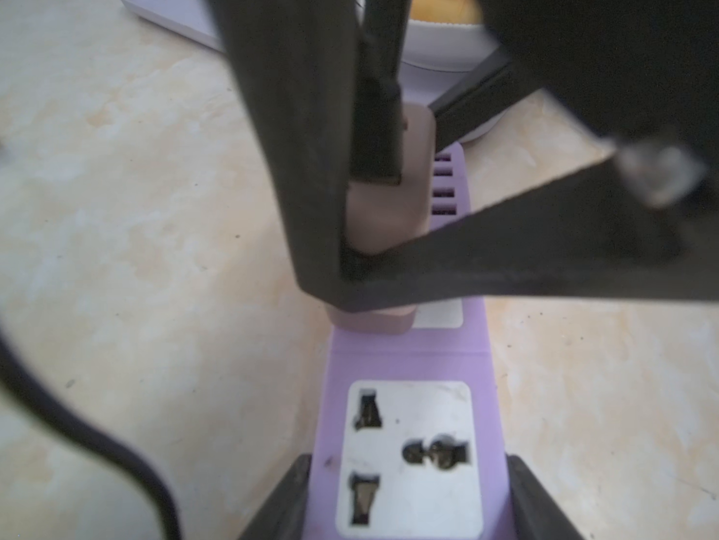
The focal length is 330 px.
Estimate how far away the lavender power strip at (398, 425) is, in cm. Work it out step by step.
Actual size: about 4.5 cm
Opposite edges: (317, 425), (501, 425)
Size in the image = 501 - 317 = 184 px
Depth = focal length * actual size / size in the image = 330 * 4.5 / 184 = 8.1 cm
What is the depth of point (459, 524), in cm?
7.0
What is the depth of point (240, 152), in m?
0.184
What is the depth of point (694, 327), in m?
0.133
